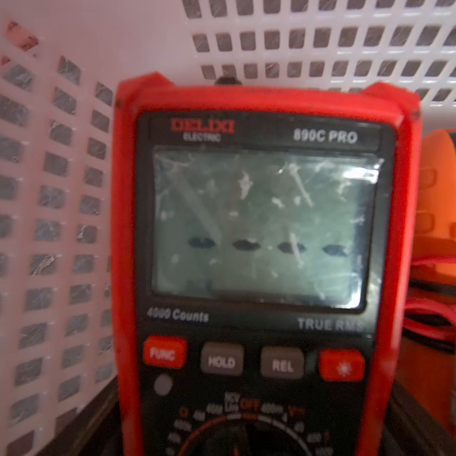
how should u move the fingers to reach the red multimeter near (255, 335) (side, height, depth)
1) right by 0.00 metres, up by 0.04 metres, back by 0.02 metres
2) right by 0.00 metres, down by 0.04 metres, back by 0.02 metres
1) right by 0.00 metres, up by 0.04 metres, back by 0.02 metres
